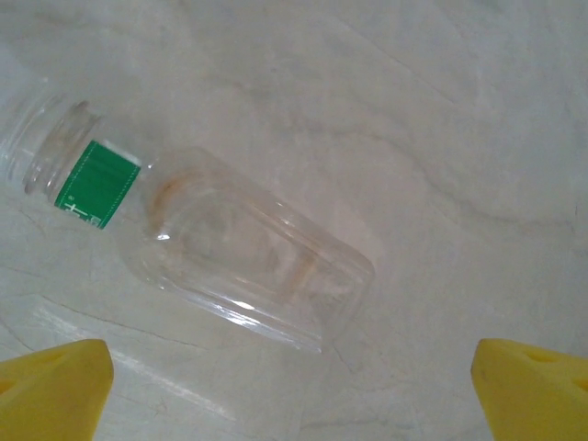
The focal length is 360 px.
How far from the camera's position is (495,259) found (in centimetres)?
28.7

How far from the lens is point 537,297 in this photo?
0.320 metres

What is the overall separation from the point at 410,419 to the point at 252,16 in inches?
12.03

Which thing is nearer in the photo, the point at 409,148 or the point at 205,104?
the point at 205,104

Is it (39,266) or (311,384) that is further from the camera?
(311,384)

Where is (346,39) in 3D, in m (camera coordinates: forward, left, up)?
(0.199, -0.032, 0.102)

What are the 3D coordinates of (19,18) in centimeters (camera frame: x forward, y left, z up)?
(14.4, 10.8, 8.2)

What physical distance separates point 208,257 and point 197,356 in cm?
5.9

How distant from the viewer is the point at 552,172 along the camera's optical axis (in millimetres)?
291

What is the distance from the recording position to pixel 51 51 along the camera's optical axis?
0.150m

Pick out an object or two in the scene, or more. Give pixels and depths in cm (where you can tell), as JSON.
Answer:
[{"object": "green label", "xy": [97, 183], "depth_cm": 12.4}, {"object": "clear bottle", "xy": [229, 248]}]

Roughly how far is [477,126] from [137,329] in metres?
0.251

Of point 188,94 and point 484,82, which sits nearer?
point 188,94

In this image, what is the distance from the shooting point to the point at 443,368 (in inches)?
11.43

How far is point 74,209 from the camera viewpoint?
0.421ft

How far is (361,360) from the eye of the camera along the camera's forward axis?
254mm

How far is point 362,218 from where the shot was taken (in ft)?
0.750

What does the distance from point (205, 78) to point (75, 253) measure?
104 mm
